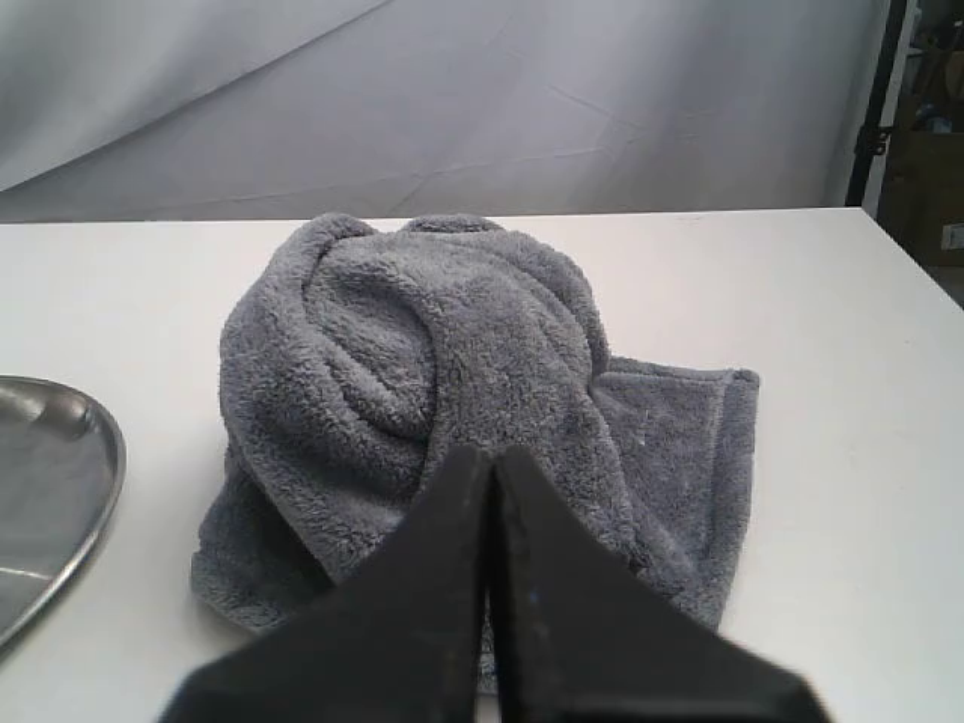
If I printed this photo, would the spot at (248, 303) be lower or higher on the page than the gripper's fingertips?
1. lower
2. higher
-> 2. higher
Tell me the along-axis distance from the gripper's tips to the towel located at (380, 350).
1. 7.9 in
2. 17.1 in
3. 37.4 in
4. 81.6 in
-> 1. 7.9 in
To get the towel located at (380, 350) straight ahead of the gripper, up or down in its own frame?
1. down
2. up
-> 1. down
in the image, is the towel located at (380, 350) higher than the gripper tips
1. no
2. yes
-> 2. yes
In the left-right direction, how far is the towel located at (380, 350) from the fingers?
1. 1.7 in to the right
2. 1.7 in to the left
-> 2. 1.7 in to the left
